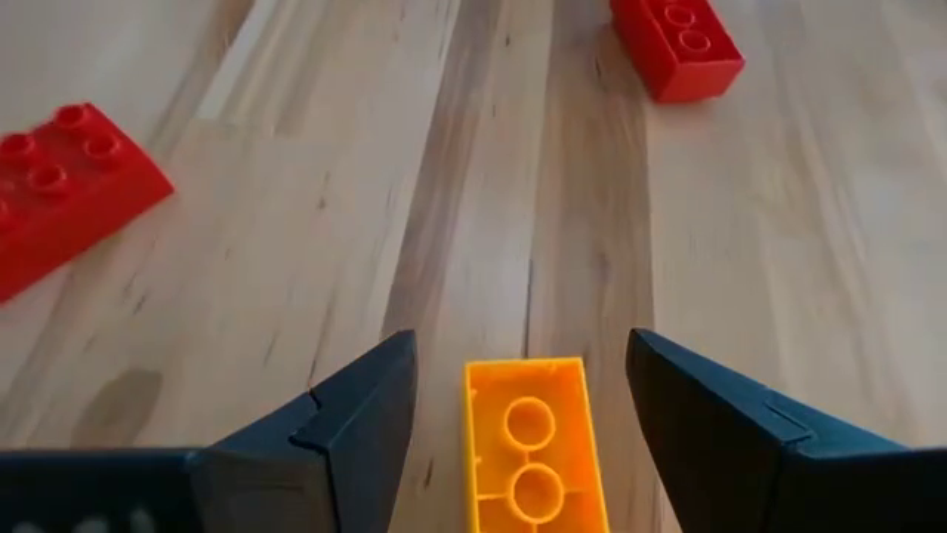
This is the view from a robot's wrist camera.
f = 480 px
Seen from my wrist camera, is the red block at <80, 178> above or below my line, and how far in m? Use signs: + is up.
0.032
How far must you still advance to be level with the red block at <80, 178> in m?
0.044
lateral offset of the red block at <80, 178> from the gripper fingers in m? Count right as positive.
-0.129
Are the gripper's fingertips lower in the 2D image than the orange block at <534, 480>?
no
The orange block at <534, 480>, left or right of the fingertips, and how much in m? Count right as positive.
0.002
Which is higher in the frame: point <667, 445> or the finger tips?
the finger tips
